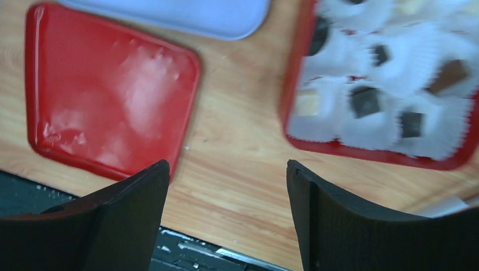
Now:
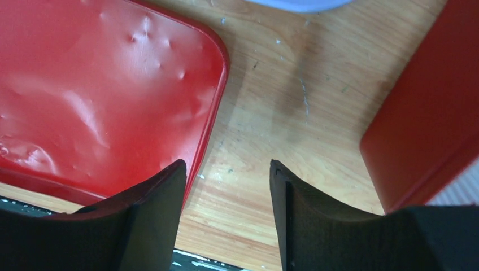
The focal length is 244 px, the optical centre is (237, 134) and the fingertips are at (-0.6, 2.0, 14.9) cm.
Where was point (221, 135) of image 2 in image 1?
[198, 114]
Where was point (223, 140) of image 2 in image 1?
[200, 117]
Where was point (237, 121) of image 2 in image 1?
[207, 103]
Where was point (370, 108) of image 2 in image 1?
[276, 91]
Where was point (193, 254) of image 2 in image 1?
[179, 233]
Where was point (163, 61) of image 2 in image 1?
[168, 69]
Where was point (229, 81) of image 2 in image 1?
[202, 79]
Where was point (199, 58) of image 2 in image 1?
[186, 67]
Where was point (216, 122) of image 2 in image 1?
[195, 105]
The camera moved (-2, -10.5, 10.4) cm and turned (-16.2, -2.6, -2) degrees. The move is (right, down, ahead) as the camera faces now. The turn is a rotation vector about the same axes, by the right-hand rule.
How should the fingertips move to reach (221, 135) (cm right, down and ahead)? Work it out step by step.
Same point in image 1: (198, 114)
Lens distortion: small
With the camera's turn undone = (198, 114) rotated by (16.2, 2.6, 2) degrees = (209, 40)
Disparity in y = 40 - 135 = -95 px
Pixels from centre = 40 - 134 = -94 px
Depth = (focal length * move down - pixels from centre * move ahead) / disparity = (244 * (-10.5) - (-94) * 10.4) / (-95) = (-2562 - (-977.6)) / (-95) = -1584.4 / (-95) = 16.7 cm
Right of the camera = (x - centre x) * depth / focal length = (221 - 237) * 16.7 / 244 = -1.1 cm
Down from the camera = (y - centre y) * depth / focal length = (135 - 134) * 16.7 / 244 = 0.1 cm
Offset = (right, down, depth) - fingertips = (-1.1, 0.1, 16.7) - (-0.6, 2.0, 14.9) = (-0.5, -1.9, 1.8) cm
If I closed now, would that point be between the fingertips? no
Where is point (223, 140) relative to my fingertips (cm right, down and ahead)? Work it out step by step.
Same point in image 1: (200, 117)
Lens distortion: small
With the camera's turn undone = (200, 117) rotated by (16.2, 2.6, 2) degrees = (211, 43)
Disparity in y = 43 - 140 = -97 px
Pixels from centre = 43 - 134 = -91 px
Depth = (focal length * move down - pixels from centre * move ahead) / disparity = (244 * (-10.5) - (-91) * 10.4) / (-97) = (-2562 - (-946.4)) / (-97) = -1615.6 / (-97) = 16.7 cm
Right of the camera = (x - centre x) * depth / focal length = (223 - 237) * 16.7 / 244 = -1.0 cm
Down from the camera = (y - centre y) * depth / focal length = (140 - 134) * 16.7 / 244 = 0.4 cm
Offset = (right, down, depth) - fingertips = (-1.0, 0.4, 16.7) - (-0.6, 2.0, 14.9) = (-0.4, -1.6, 1.8) cm
If I closed now, would that point be between the fingertips? no
